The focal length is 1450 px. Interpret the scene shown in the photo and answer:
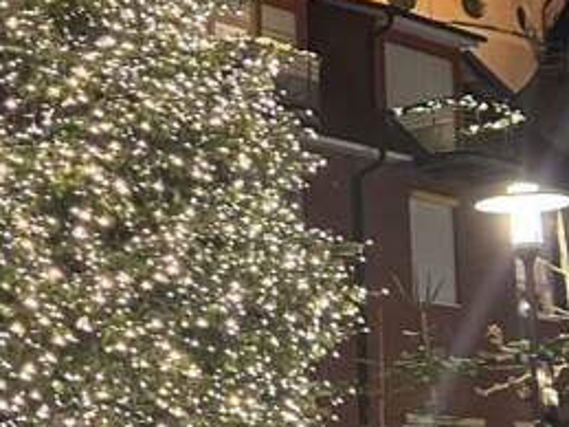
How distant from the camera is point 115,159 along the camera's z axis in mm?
8256

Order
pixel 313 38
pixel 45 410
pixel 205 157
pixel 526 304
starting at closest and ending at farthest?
pixel 45 410 < pixel 205 157 < pixel 526 304 < pixel 313 38

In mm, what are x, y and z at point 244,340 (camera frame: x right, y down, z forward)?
(-236, 750, 8666)

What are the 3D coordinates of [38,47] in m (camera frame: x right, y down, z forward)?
(-1.43, -0.97, 8.38)

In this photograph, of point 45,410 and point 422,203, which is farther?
point 422,203

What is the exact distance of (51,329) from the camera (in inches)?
298

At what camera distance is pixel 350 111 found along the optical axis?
25.5 m

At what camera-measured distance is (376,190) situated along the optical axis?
25429 mm

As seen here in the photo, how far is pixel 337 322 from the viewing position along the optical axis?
958 centimetres

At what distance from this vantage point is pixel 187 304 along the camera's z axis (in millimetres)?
8263

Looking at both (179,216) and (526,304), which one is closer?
(179,216)

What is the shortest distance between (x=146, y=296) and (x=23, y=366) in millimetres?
1069

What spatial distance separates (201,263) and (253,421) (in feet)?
3.17

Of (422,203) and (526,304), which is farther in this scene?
(422,203)

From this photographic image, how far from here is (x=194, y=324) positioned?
8.20 metres

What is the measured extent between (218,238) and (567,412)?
6457 mm

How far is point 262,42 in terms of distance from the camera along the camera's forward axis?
9.85 metres

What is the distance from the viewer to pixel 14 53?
8.36 meters

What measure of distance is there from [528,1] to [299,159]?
4092 cm

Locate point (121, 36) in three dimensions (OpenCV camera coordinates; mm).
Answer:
(-984, -1075, 8779)

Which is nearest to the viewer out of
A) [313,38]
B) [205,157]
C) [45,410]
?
[45,410]

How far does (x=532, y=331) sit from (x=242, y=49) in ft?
10.4

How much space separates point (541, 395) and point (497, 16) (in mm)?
37724
